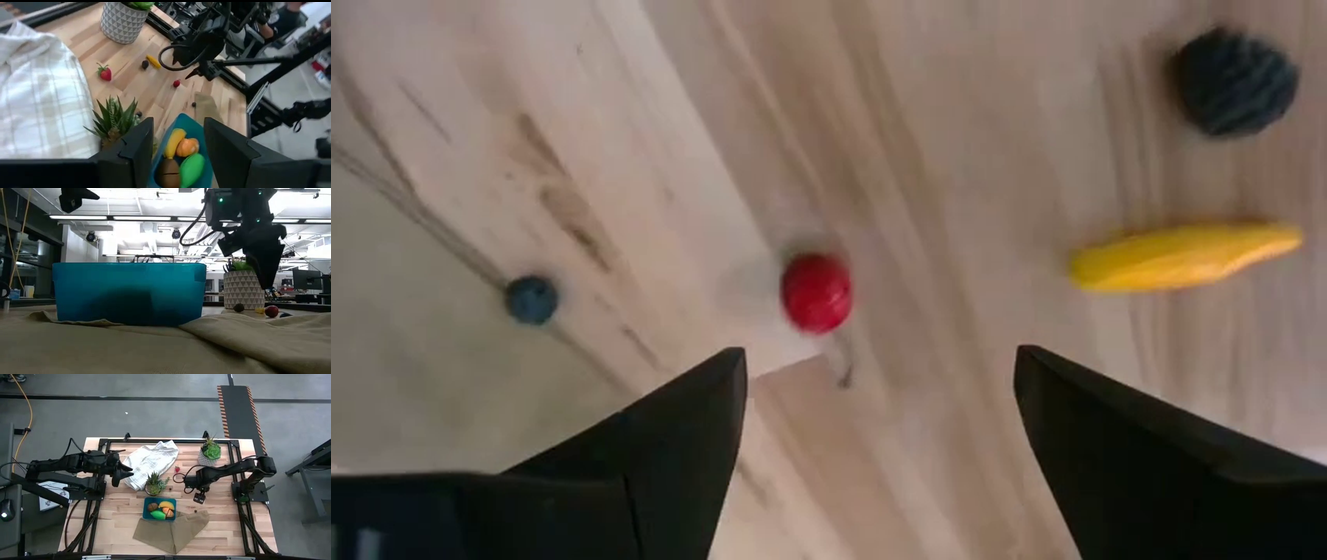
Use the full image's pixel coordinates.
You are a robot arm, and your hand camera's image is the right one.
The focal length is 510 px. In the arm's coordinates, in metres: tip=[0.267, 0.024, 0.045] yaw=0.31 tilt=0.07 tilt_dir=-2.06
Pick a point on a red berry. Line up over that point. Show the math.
Red berry: pixel (817, 291)
Going straight down, the gripper lands at: (883, 270)
Offset right in the picture ≈ -0.020 m
Offset up in the picture ≈ 0.000 m
Picture right, in the arm's axes = (cos(yaw), sin(yaw)) = (cos(0.31), sin(0.31)) = (0.952, 0.305)
Picture up, in the arm's axes = (-sin(yaw), cos(yaw)) = (-0.305, 0.952)
Move = offset right × picture right + offset up × picture up = -0.020 × (0.952, 0.305) + 0.000 × (-0.305, 0.952) = (-0.019, -0.006) m
New position = tip + move = (0.267, 0.024) + (-0.019, -0.006) = (0.248, 0.018) m
Length of the move = √((-0.019)² + (-0.006)²) = 0.01992 m
Lined up before the move (within 0.02 m)? 0.01992 < 0.02, so yes
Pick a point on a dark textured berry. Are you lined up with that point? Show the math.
Dark textured berry: pixel (1234, 80)
Going straight down, the gripper lands at: (883, 270)
Offset right in the picture ≈ 0.084 m
Offset up in the picture ≈ 0.058 m
Picture right, in the arm's axes = (cos(yaw), sin(yaw)) = (cos(0.31), sin(0.31)) = (0.952, 0.305)
Picture up, in the arm's axes = (-sin(yaw), cos(yaw)) = (-0.305, 0.952)
Move = offset right × picture right + offset up × picture up = 0.084 × (0.952, 0.305) + 0.058 × (-0.305, 0.952) = (0.062, 0.081) m
New position = tip + move = (0.267, 0.024) + (0.062, 0.081) = (0.329, 0.105) m
Length of the move = √(0.062² + 0.081²) = 0.102 m
Lined up (within 0.02 m)? 0.102 ≥ 0.02, so no
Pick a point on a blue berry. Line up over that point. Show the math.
Blue berry: pixel (531, 299)
Going straight down, the gripper lands at: (883, 270)
Offset right in the picture ≈ -0.109 m
Offset up in the picture ≈ -0.006 m
Picture right, in the arm's axes = (cos(yaw), sin(yaw)) = (cos(0.31), sin(0.31)) = (0.952, 0.305)
Picture up, in the arm's axes = (-sin(yaw), cos(yaw)) = (-0.305, 0.952)
Move = offset right × picture right + offset up × picture up = -0.109 × (0.952, 0.305) + (-0.006) × (-0.305, 0.952) = (-0.102, -0.039) m
New position = tip + move = (0.267, 0.024) + (-0.102, -0.039) = (0.165, -0.015) m
Length of the move = √((-0.102)² + (-0.039)²) = 0.109 m
Lined up before the move (within 0.02 m)? 0.109 ≥ 0.02, so no
